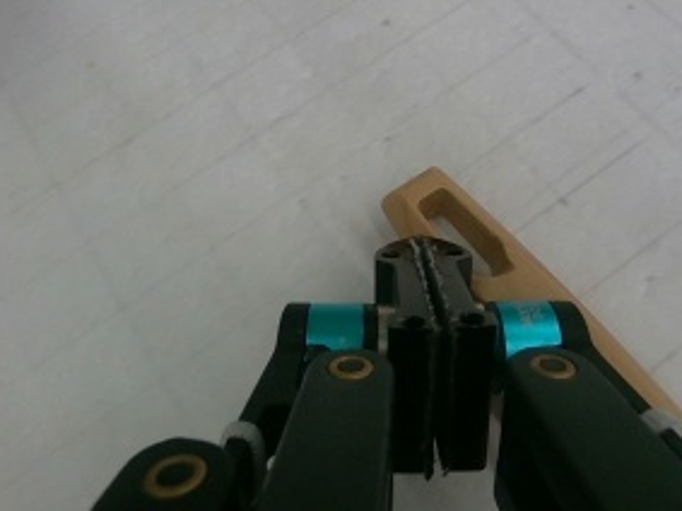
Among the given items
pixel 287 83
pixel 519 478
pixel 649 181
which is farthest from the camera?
pixel 287 83

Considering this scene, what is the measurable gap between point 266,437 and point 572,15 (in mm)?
127

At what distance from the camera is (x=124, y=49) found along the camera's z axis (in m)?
0.148

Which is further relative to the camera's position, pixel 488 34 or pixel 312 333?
pixel 488 34

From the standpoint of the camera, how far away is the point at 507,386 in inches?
2.53

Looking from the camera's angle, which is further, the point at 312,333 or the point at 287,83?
the point at 287,83

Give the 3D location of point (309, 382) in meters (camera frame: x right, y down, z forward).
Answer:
(-0.004, 0.015, 0.062)

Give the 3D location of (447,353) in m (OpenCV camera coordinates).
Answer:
(0.015, 0.013, 0.071)

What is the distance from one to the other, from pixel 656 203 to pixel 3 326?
0.151m

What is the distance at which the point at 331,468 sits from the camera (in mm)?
50

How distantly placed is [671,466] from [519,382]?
0.058 ft

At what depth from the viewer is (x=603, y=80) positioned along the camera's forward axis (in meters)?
0.124

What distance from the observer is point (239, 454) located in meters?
0.061

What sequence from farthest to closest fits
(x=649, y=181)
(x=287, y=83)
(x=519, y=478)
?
(x=287, y=83), (x=649, y=181), (x=519, y=478)

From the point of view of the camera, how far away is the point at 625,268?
108 millimetres

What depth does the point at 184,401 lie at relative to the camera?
0.112 metres

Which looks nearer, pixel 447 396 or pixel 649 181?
pixel 447 396

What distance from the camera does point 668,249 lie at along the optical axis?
0.355ft

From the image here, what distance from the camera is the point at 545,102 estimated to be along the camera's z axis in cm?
12.5

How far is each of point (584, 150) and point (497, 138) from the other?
0.020 metres

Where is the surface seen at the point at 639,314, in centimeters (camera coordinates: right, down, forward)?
(6.2, 1.2, 10.5)

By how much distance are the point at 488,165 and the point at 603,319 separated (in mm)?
43

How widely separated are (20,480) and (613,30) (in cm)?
17.2
